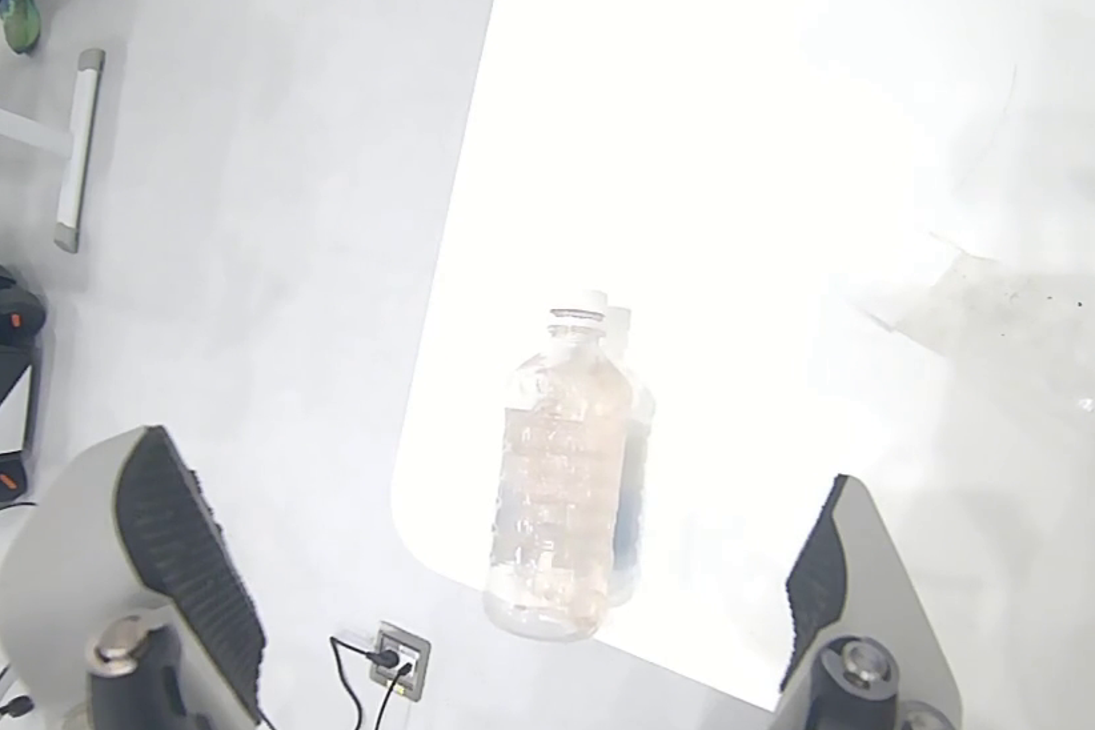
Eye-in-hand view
(1) Is the bottle located at (568, 397) more than 4.5 in wide, edge to edge? Yes or no?
Solution: no
(2) How far away does the bottle located at (568, 397) sit from the point where this was shot in inches?
Solution: 13.5 in
(3) What length does the bottle located at (568, 397) have in inches?
Solution: 7.2 in
